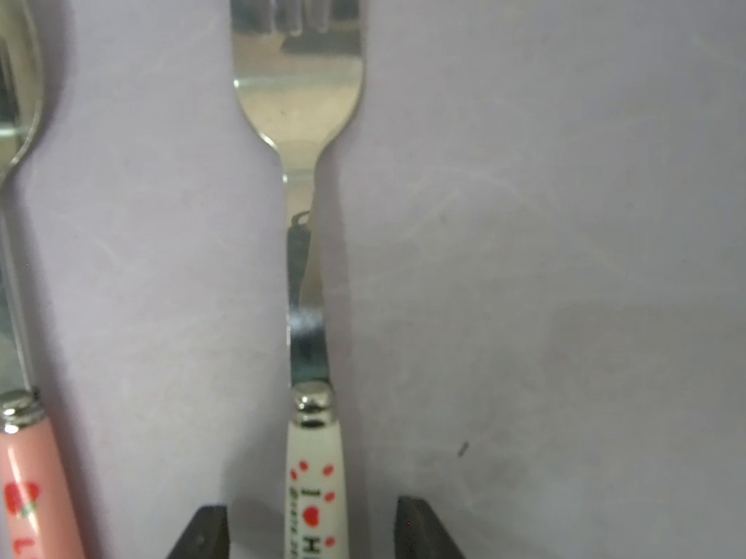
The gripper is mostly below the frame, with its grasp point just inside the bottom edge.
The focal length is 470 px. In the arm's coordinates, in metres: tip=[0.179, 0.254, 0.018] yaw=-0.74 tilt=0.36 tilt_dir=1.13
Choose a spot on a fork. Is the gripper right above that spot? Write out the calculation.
Fork: pixel (299, 92)
Spot straight below the gripper: (310, 530)
Gap right in the image ~ -0.003 m
Gap up in the image ~ 0.081 m
Image right, in the arm's axes = (cos(yaw), sin(yaw)) = (cos(-0.74), sin(-0.74)) = (0.738, -0.674)
Image up, in the arm's axes = (-sin(yaw), cos(yaw)) = (0.674, 0.738)
Move = gap right * image right + gap up * image up = -0.003 * (0.738, -0.674) + 0.081 * (0.674, 0.738) = (0.052, 0.062) m
New position = tip + move = (0.179, 0.254) + (0.052, 0.062) = (0.231, 0.316) m
Length of the move = sqrt(0.052**2 + 0.062**2) = 0.081 m
Lined up (within 0.02 m)? 0.081 >= 0.02, so no
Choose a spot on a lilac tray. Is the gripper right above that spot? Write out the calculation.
Lilac tray: pixel (657, 215)
Spot straight below the gripper: (310, 530)
Gap right in the image ~ 0.063 m
Gap up in the image ~ 0.060 m
Image right, in the arm's axes = (cos(yaw), sin(yaw)) = (cos(-0.74), sin(-0.74)) = (0.738, -0.674)
Image up, in the arm's axes = (-sin(yaw), cos(yaw)) = (0.674, 0.738)
Move = gap right * image right + gap up * image up = 0.063 * (0.738, -0.674) + 0.060 * (0.674, 0.738) = (0.087, 0.002) m
New position = tip + move = (0.179, 0.254) + (0.087, 0.002) = (0.266, 0.256) m
Length of the move = sqrt(0.087**2 + 0.002**2) = 0.087 m
Lined up (within 0.02 m)? 0.087 >= 0.02, so no
